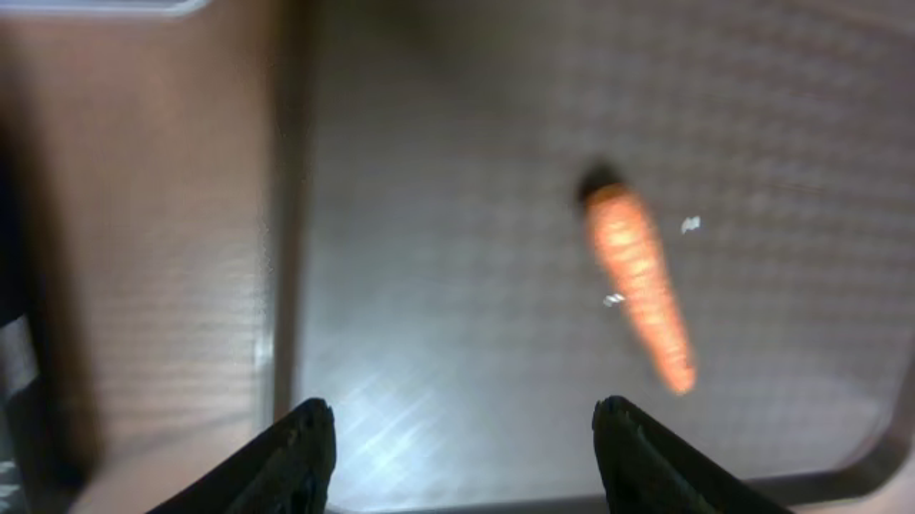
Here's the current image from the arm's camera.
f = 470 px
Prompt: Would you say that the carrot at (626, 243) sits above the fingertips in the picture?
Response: Yes.

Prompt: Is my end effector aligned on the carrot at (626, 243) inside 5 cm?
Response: no

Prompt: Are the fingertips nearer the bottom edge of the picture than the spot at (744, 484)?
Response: No.

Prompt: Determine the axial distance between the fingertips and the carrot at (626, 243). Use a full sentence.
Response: The forward offset of the carrot at (626, 243) from the gripper's fingertips along the gripper's axis is 4.4 in.

